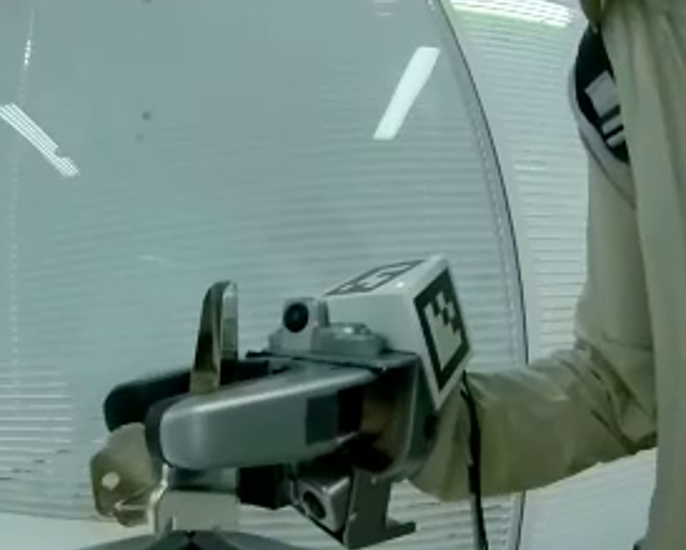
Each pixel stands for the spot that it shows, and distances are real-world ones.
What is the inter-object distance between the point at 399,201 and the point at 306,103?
0.252 meters

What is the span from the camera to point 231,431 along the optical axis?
12.4cm

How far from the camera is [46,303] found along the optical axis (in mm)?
548

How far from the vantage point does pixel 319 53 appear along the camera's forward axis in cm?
77.0

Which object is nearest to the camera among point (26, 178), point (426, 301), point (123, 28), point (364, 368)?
point (364, 368)

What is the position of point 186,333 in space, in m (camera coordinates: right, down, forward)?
(-0.258, 0.094, 0.592)

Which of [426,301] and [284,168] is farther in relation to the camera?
[284,168]

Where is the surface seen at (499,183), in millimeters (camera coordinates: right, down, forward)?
(305, -179, 778)

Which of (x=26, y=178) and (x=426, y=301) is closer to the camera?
(x=426, y=301)

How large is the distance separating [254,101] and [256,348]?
0.472m

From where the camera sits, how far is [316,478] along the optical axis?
6.73 inches

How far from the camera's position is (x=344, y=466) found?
6.86 inches

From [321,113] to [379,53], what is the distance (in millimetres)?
206

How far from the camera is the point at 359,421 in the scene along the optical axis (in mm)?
165

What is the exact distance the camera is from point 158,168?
0.647 metres

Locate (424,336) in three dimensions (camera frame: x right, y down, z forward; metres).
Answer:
(0.040, 0.029, 0.191)

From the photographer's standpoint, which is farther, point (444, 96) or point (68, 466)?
point (444, 96)

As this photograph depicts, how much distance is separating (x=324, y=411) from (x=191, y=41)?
0.851 meters

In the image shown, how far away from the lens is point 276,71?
741 millimetres

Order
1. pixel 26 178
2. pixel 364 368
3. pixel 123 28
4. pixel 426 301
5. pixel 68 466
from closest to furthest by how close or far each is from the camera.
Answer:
pixel 364 368 < pixel 426 301 < pixel 68 466 < pixel 26 178 < pixel 123 28

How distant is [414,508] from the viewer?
601 millimetres

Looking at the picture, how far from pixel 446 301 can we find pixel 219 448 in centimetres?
14.8

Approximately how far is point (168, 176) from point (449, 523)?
0.803 meters
